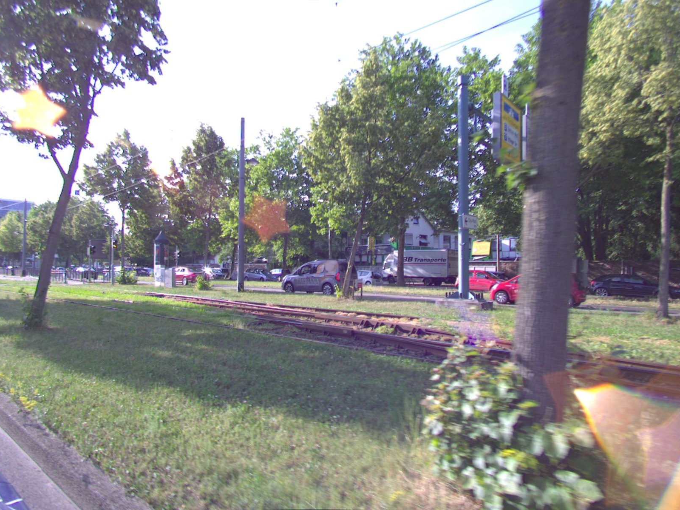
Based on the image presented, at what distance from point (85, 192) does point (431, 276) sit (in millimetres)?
29942

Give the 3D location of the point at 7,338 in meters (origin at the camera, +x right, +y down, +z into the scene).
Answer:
(-5.87, 1.43, 7.15)

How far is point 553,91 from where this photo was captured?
86.4 inches

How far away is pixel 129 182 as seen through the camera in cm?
2744

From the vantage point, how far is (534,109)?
2319mm

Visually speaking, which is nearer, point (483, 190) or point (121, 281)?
point (483, 190)

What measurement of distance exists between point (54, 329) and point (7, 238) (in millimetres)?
51165

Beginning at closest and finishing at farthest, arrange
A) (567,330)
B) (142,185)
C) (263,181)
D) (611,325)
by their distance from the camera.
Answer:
(567,330) < (611,325) < (142,185) < (263,181)

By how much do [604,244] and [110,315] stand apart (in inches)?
1457

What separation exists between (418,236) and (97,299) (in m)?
47.6

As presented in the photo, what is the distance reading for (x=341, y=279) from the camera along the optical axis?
20.2 metres

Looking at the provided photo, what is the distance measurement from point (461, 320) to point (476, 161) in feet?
62.0

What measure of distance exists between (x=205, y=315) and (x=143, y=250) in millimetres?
43909

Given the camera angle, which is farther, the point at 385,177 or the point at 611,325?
the point at 385,177

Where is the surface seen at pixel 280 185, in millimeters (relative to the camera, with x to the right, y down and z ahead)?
(-6145, -6897, 43296)

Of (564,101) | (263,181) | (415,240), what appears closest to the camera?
(564,101)

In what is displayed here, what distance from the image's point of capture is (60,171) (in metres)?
8.43

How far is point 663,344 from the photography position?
24.9 ft

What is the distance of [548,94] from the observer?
220cm

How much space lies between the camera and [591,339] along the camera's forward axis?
7.94m

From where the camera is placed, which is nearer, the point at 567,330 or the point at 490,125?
the point at 490,125

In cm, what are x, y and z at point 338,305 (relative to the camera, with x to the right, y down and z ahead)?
(-8, 178, 1526)

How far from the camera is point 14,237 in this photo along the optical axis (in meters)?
47.1
